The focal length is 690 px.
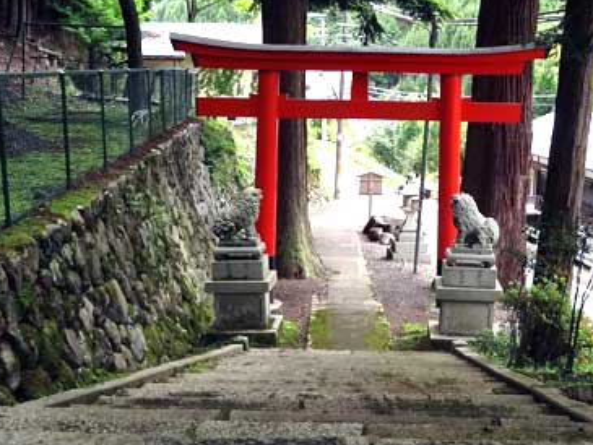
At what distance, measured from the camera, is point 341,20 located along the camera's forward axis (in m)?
43.3

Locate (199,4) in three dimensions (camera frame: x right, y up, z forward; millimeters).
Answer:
(-6524, 14864, 48163)

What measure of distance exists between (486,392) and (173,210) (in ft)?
23.8

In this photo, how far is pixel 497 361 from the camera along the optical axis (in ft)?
25.1

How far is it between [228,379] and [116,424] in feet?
8.49

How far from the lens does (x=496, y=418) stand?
428cm

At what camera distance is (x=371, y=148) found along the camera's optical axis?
4840 cm

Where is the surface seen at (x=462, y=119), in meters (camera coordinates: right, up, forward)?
(2.29, 1.42, 9.40)

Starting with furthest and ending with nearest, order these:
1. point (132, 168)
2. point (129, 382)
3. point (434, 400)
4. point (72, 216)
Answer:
point (132, 168) > point (72, 216) > point (129, 382) > point (434, 400)

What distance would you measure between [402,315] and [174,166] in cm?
492

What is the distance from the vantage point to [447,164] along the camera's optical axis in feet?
31.4

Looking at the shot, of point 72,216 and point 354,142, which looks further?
point 354,142

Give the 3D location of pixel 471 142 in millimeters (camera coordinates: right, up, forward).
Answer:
(2856, 1307, 11060)

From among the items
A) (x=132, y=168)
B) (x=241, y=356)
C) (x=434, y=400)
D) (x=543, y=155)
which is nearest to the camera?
(x=434, y=400)

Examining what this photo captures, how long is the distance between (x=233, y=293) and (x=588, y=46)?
5.20 metres

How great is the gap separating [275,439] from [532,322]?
188 inches

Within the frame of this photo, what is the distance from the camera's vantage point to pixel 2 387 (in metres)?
4.82

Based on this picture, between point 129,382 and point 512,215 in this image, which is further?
point 512,215

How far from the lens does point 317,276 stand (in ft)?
47.5

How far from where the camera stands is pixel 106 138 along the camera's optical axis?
9459 millimetres

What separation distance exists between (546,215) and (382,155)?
131 ft

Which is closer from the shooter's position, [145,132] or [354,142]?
[145,132]

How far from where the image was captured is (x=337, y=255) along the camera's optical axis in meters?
18.8
